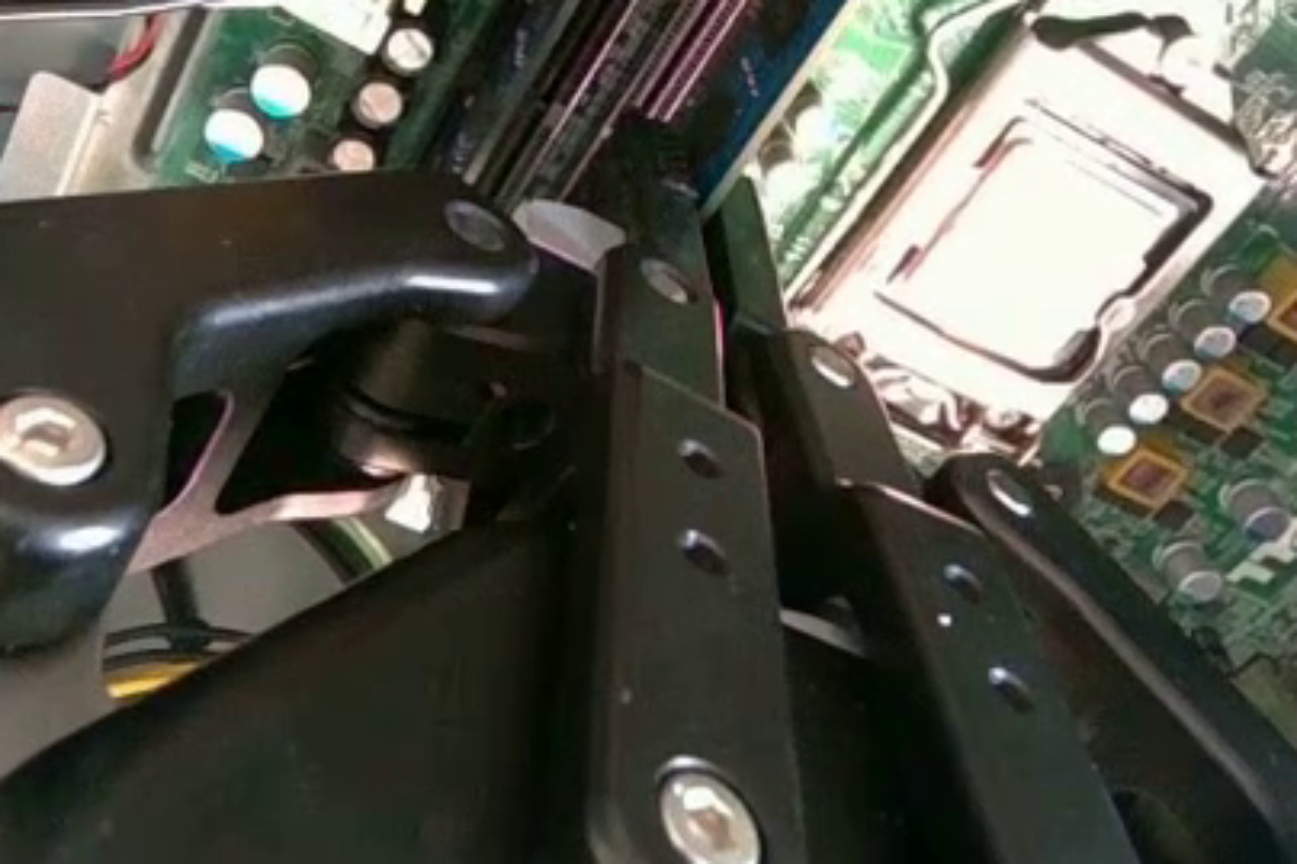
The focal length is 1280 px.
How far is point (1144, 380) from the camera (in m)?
0.200
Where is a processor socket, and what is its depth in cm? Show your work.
Position in the image: (1073, 187)
Opposite edges: (913, 374), (1161, 88)
Size in pixels = sqrt((1161 - 913)^2 + (374 - 88)^2) = 379 px
Actual size ≈ 5.5 cm
Distance from the camera = focal length * actual size / size in pixels = 1280 * 5.5 / 379 = 18.6 cm
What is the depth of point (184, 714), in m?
0.068
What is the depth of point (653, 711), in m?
0.072
